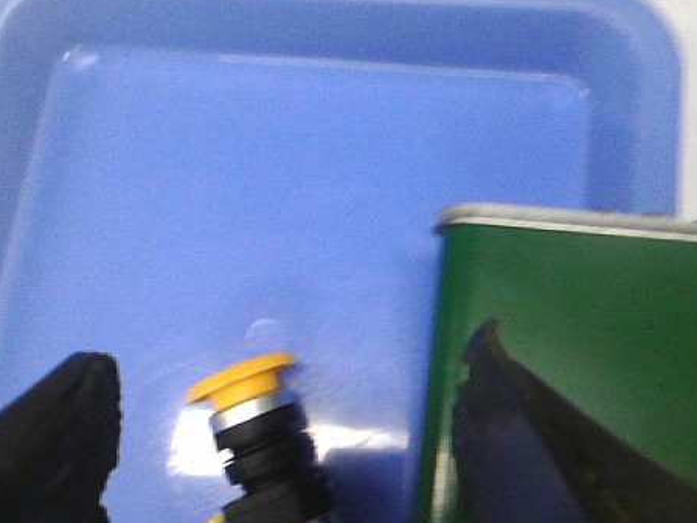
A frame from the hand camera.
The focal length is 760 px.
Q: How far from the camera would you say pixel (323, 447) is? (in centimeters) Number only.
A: 26.0
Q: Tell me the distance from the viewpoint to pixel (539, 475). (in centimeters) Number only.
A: 9.1
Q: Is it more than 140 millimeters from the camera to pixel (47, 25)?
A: yes
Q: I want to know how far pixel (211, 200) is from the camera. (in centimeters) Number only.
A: 28.7
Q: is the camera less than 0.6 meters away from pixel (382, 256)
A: yes
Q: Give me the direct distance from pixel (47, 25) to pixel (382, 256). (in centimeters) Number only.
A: 16.1
